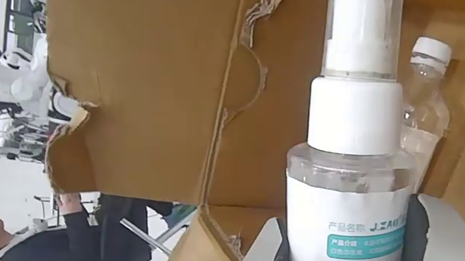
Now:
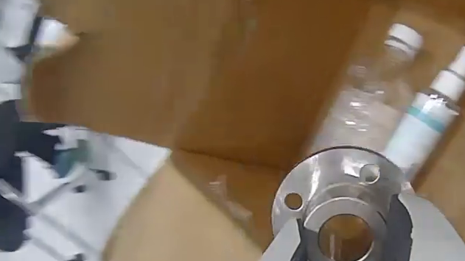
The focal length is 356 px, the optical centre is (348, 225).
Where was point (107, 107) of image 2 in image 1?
[130, 174]
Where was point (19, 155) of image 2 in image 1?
[142, 214]
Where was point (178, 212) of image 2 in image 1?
out of view
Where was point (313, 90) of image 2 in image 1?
hidden
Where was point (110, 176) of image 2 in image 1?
hidden
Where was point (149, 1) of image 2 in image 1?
[155, 66]
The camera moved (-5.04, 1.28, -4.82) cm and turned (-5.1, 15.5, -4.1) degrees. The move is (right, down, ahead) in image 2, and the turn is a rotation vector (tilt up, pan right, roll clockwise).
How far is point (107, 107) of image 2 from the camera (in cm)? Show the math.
Same point in image 1: (130, 174)
Lens distortion: too large to triangulate
Depth ≈ 26.2 cm
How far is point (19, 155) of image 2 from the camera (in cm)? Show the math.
Same point in image 1: (142, 214)
Lens distortion: too large to triangulate
Depth ≈ 153.9 cm
